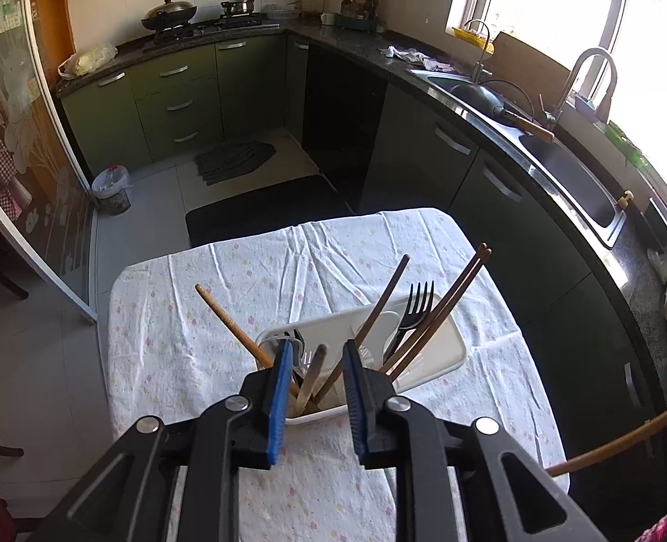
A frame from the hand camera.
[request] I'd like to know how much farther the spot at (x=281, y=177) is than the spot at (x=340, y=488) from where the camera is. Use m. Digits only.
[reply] 1.31
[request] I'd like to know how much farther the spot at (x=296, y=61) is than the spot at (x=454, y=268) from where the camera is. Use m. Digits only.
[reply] 0.81
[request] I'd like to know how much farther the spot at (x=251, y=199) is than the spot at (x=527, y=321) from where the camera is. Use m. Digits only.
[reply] 0.79
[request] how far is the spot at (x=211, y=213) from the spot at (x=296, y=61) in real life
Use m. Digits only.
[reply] 0.93
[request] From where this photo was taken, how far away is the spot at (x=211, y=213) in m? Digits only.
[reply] 1.37
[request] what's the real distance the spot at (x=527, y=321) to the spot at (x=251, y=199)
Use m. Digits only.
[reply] 1.33
